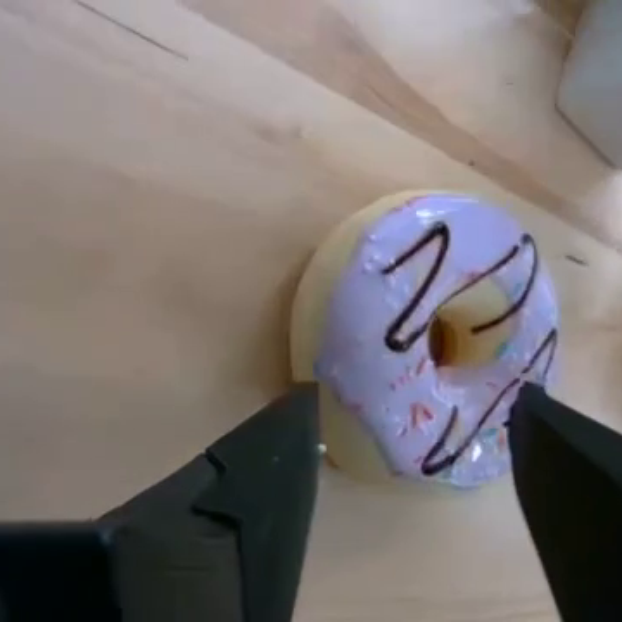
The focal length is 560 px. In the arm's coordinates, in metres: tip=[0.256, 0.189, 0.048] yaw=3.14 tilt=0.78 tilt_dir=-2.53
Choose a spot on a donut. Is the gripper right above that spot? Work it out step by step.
Donut: pixel (427, 311)
Where the gripper would land: (369, 408)
Gap right in the picture ≈ 0.015 m
Gap up in the picture ≈ 0.022 m
Picture right, in the arm's axes = (cos(yaw), sin(yaw)) = (cos(3.14), sin(3.14)) = (-1.000, 0.002)
Picture up, in the arm's axes = (-sin(yaw), cos(yaw)) = (-0.002, -1.000)
Move = gap right × picture right + gap up × picture up = 0.015 × (-1.000, 0.002) + 0.022 × (-0.002, -1.000) = (-0.015, -0.022) m
Goal = tip + move = (0.256, 0.189) + (-0.015, -0.022) = (0.241, 0.167) m
Distance to move = √((-0.015)² + (-0.022)²) = 0.027 m
Lined up (within 0.02 m)? 0.027 ≥ 0.02, so no
